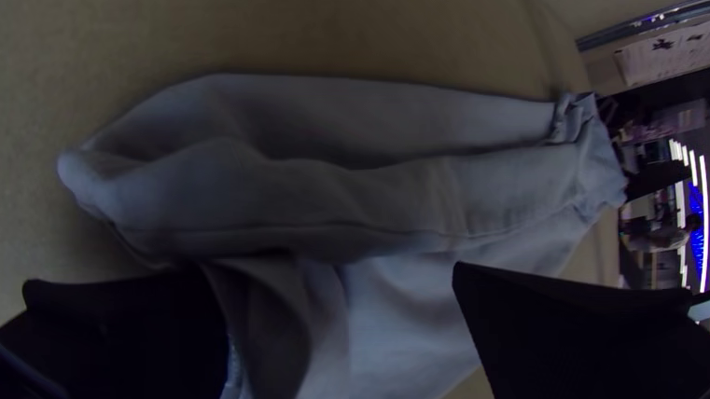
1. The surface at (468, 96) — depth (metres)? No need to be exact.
0.20 m
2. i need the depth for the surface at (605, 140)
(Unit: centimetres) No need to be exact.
39 cm
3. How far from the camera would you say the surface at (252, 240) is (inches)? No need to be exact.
4 in
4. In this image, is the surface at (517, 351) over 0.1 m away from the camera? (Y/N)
N
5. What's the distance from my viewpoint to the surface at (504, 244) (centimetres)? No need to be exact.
19 cm
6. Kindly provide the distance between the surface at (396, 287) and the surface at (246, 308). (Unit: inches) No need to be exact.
3 in
